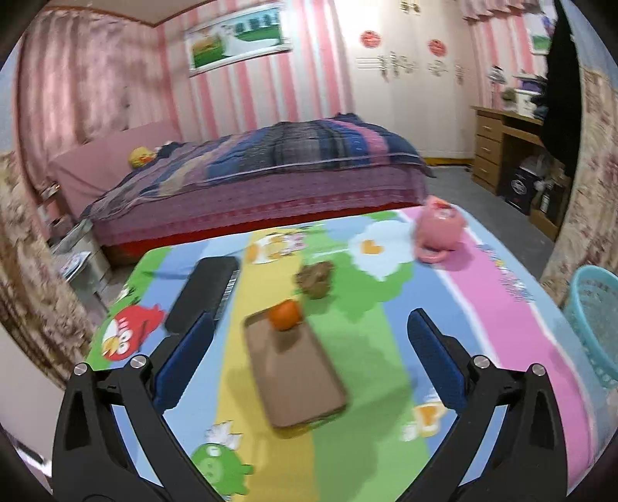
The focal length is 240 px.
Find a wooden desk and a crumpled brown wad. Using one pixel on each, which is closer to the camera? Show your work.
Wooden desk: pixel (502, 147), depth ≈ 132.7 cm
Crumpled brown wad: pixel (315, 279), depth ≈ 28.6 cm
Depths: 28.6 < 132.7
Closer: crumpled brown wad
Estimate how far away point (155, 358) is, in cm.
6.6
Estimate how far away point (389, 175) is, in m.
1.009
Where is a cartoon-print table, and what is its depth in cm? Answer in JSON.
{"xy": [502, 309], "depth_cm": 22.2}
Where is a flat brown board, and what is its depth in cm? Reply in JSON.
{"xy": [297, 379], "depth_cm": 21.0}
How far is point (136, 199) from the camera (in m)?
1.083
